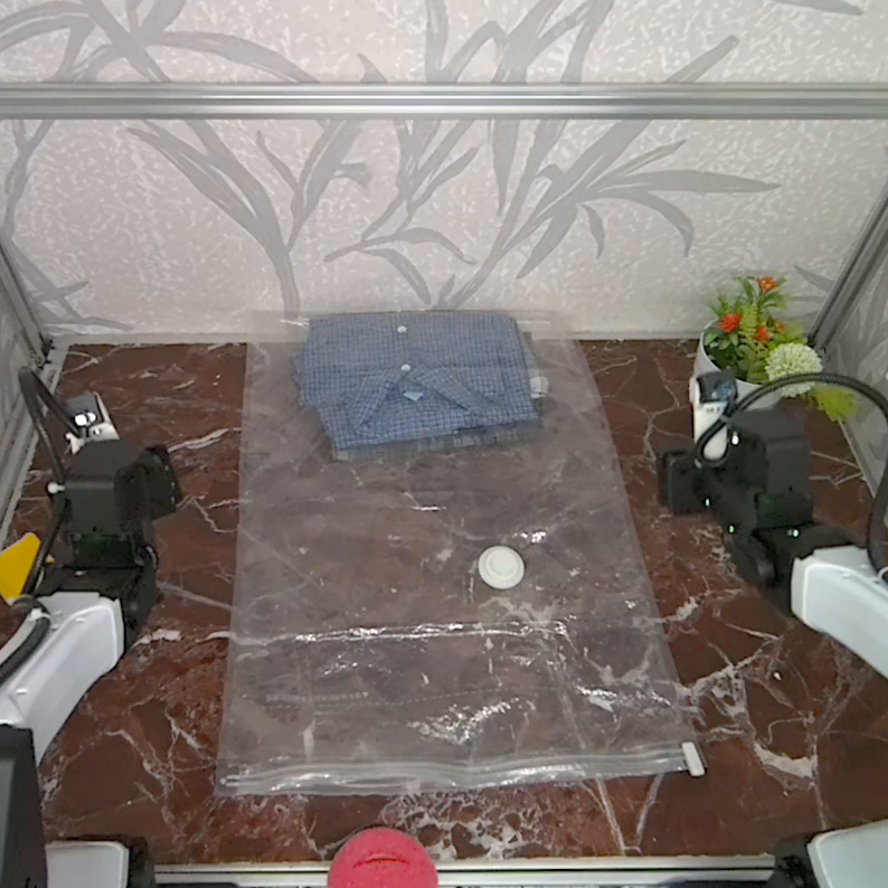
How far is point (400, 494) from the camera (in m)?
1.059
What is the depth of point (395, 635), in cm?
92.9
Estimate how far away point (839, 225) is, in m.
1.123
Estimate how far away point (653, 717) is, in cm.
87.7
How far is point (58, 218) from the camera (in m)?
1.104
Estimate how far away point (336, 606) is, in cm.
94.6
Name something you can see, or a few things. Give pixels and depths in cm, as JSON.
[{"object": "blue checked shirt", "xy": [372, 379], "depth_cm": 111.9}, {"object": "clear vacuum bag", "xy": [436, 583], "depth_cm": 98.0}, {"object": "white bag valve", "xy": [500, 566], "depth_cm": 97.5}]
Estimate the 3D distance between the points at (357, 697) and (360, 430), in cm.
34.0
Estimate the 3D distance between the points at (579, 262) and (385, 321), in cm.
29.0
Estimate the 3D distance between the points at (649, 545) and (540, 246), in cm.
43.4
